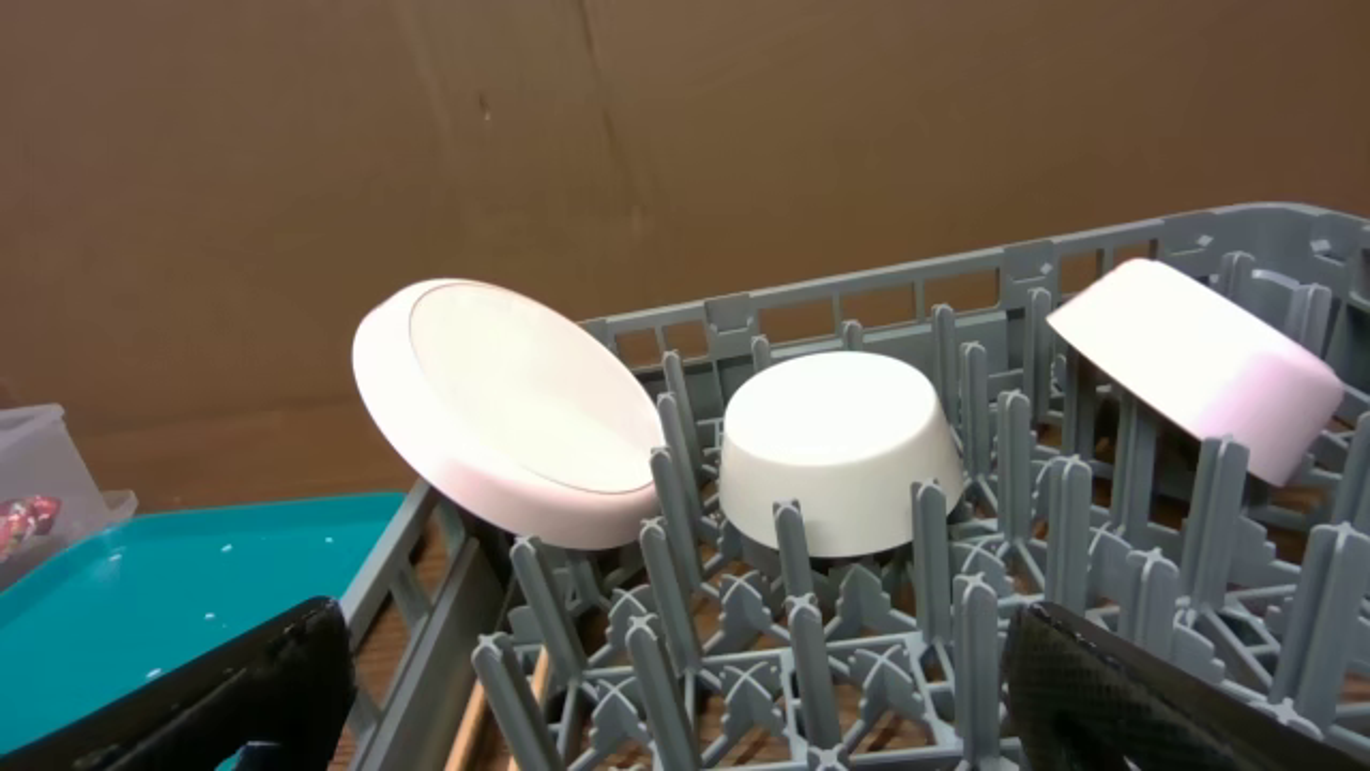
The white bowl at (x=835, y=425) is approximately 4 in in width.
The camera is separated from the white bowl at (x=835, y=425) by 12 in.
